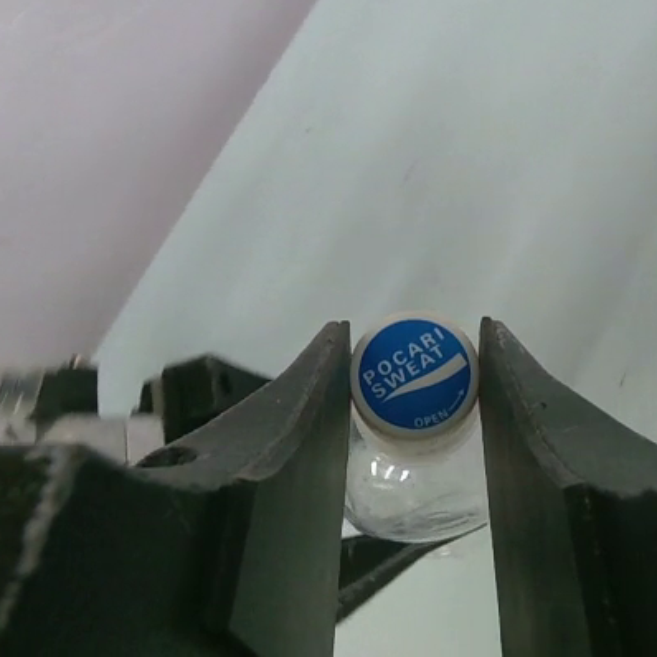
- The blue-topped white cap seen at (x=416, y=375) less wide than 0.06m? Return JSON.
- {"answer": true}
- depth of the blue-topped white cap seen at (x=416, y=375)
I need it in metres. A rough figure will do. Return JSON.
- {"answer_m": 0.13}
